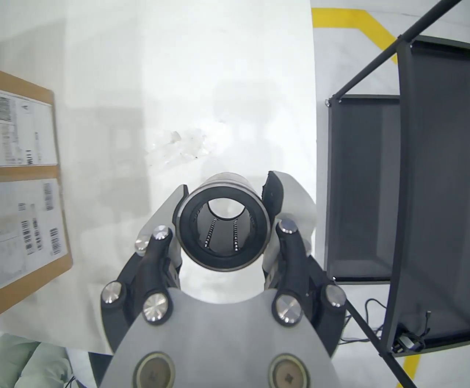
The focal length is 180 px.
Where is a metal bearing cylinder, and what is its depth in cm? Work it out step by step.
Location: (234, 247)
Opposite edges: (196, 188), (250, 263)
Apparent span = sqrt((250 - 196)^2 + (263 - 188)^2) = 92 px
Physical span: about 5.1 cm
Distance = focal length * physical span / apparent span = 180 * 5.1 / 92 = 10.0 cm
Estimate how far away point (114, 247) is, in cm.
22.1
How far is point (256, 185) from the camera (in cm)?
20.1
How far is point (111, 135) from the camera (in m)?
0.204
